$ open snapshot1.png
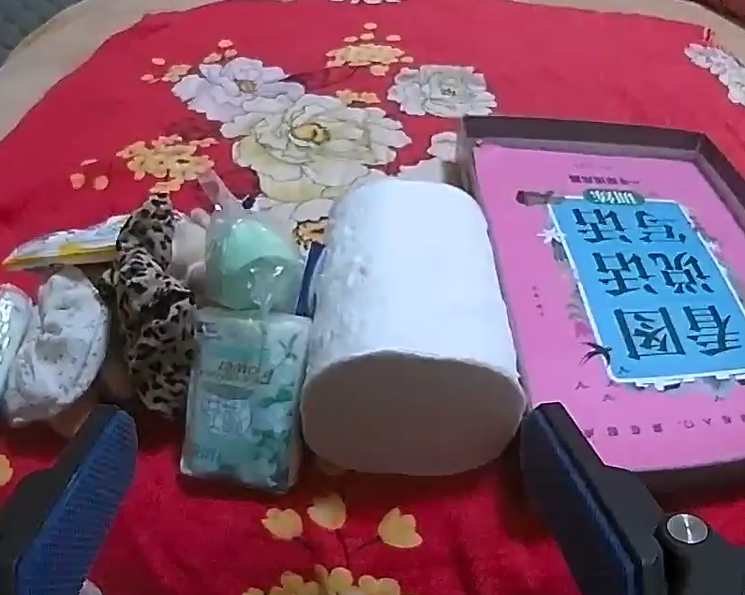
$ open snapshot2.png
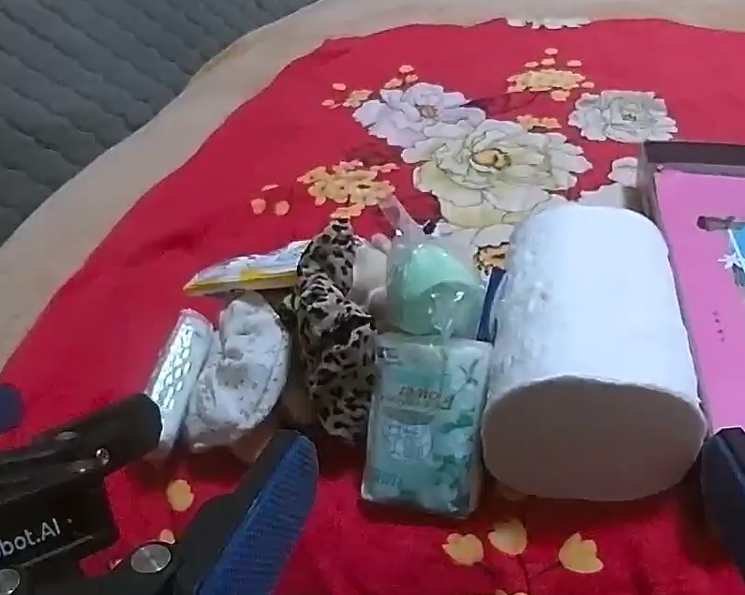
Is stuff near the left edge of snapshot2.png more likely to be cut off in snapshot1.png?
yes
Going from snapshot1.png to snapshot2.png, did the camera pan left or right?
left
